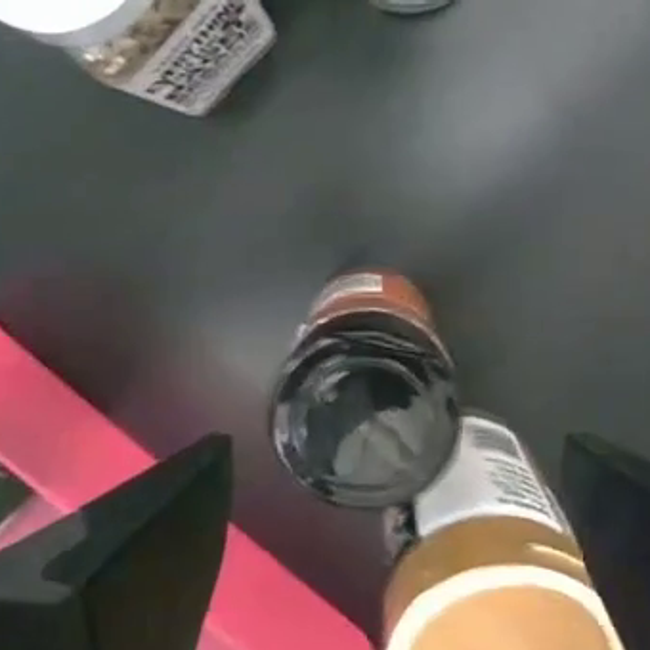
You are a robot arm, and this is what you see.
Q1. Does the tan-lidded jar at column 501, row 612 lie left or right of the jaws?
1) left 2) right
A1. 2)

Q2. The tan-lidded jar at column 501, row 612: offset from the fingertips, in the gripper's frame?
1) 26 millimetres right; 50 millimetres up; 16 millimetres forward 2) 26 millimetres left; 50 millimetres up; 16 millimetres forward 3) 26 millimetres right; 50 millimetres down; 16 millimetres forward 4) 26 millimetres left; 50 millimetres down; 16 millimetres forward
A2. 3)

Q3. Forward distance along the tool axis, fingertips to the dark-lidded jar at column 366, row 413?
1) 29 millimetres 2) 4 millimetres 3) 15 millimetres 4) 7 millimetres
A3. 1)

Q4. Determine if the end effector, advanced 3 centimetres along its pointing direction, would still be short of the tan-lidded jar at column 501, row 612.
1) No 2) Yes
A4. 1)

